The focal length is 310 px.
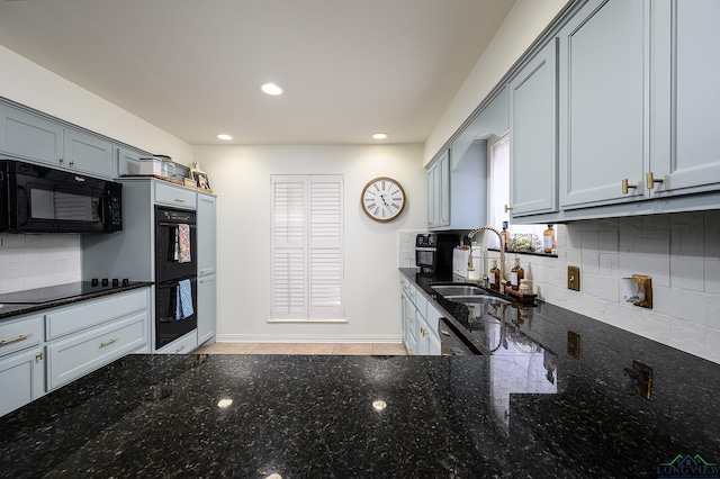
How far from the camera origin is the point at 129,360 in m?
0.92

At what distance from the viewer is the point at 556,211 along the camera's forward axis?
1.25 m

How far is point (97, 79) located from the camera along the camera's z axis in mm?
2326

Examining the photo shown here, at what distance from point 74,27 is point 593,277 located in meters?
3.08

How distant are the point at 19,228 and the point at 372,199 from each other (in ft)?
9.94

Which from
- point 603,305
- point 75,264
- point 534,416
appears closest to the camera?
point 534,416

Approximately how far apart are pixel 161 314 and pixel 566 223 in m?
3.30

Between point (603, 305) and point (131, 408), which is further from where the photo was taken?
point (603, 305)

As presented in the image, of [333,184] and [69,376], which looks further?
[333,184]

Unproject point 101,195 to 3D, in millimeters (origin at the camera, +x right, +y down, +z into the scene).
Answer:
(-2160, -372, 2584)

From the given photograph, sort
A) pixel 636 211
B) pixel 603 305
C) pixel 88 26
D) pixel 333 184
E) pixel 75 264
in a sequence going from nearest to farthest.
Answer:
pixel 636 211, pixel 603 305, pixel 88 26, pixel 75 264, pixel 333 184

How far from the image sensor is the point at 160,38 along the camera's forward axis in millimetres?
1847

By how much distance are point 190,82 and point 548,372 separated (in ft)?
9.32

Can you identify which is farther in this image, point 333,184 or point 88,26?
point 333,184

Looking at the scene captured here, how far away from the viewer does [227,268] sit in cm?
391

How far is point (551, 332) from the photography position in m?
1.28

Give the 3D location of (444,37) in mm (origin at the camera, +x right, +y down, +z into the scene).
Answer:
(504, -1199, 1834)

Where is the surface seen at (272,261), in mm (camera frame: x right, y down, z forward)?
(-1103, 278, 3908)

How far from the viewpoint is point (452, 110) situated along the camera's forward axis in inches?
103

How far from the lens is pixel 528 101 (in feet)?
4.69

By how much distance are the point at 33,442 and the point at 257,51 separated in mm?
2107

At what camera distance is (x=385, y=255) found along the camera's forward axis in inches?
153

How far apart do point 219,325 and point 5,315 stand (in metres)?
2.35
